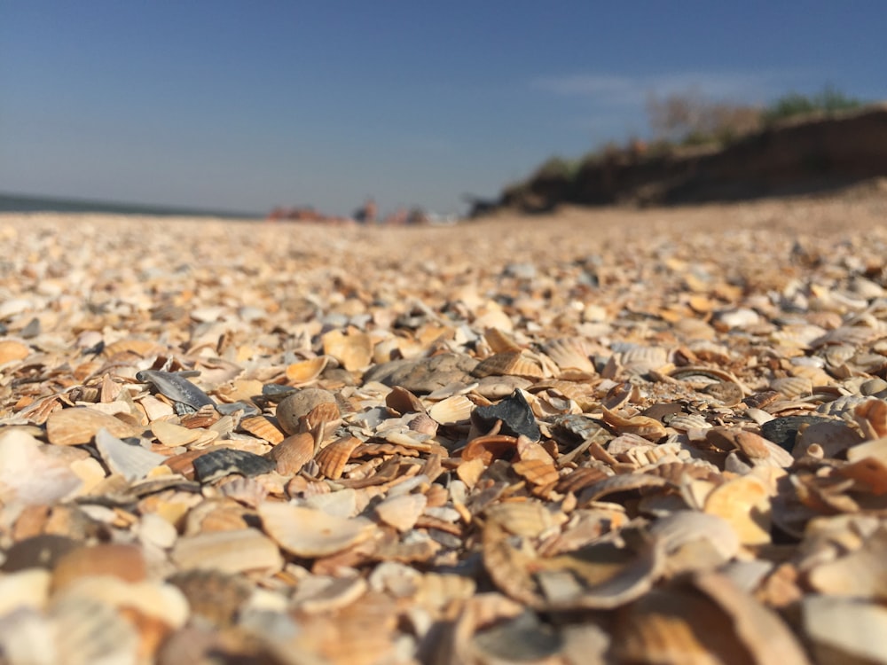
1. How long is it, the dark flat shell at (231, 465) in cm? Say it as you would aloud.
two centimetres
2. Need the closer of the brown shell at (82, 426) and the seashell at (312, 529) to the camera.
the seashell
